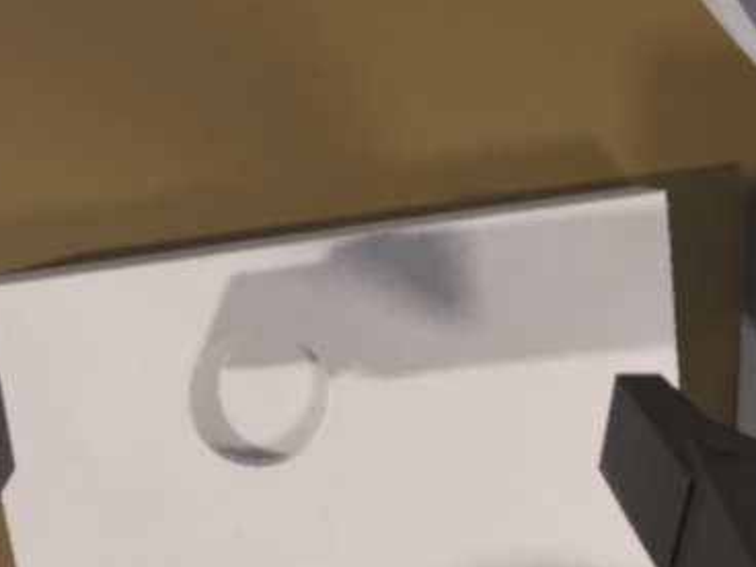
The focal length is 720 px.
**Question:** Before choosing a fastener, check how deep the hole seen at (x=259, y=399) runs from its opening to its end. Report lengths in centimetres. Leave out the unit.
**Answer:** 0.4

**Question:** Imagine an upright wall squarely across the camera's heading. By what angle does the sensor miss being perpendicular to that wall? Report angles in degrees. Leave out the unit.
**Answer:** 14

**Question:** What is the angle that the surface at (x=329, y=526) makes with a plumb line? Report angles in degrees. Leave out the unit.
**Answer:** 90

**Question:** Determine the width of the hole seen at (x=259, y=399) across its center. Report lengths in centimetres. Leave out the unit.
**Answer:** 3.1

